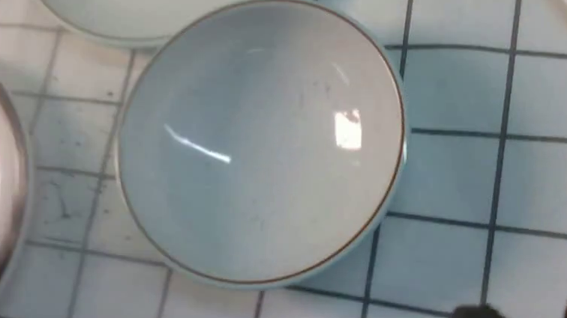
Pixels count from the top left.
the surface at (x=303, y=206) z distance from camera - 31 cm.
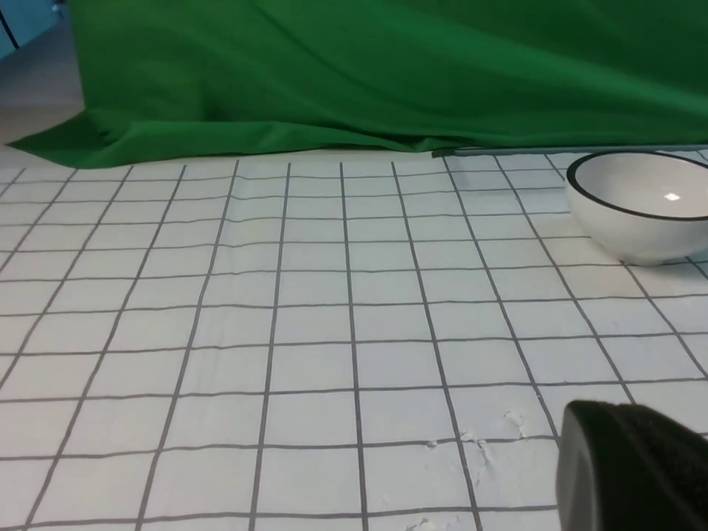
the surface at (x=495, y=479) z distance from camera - 30 cm.
